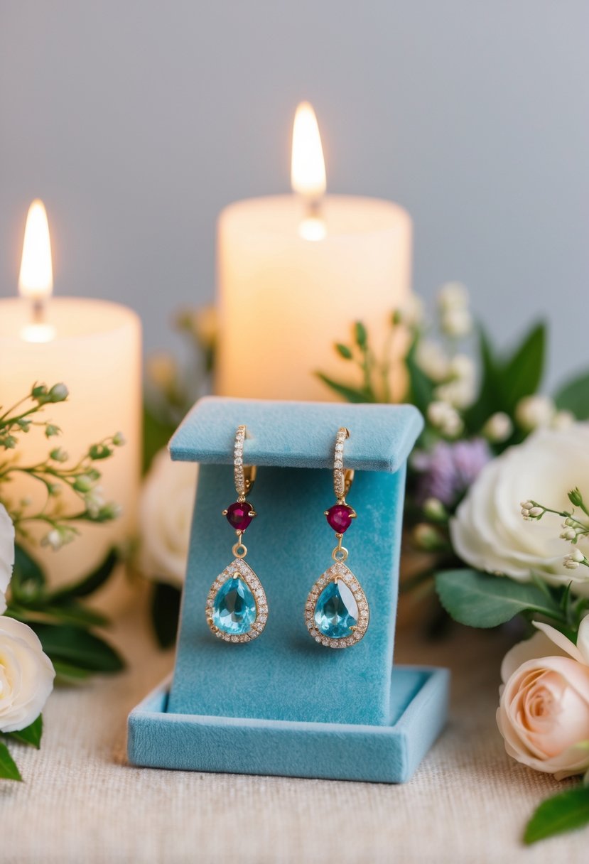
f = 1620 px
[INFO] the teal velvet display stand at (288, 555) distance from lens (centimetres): 33.9
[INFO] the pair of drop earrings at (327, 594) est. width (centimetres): 2.6
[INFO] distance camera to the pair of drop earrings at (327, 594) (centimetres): 32.6
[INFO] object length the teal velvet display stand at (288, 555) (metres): 0.076
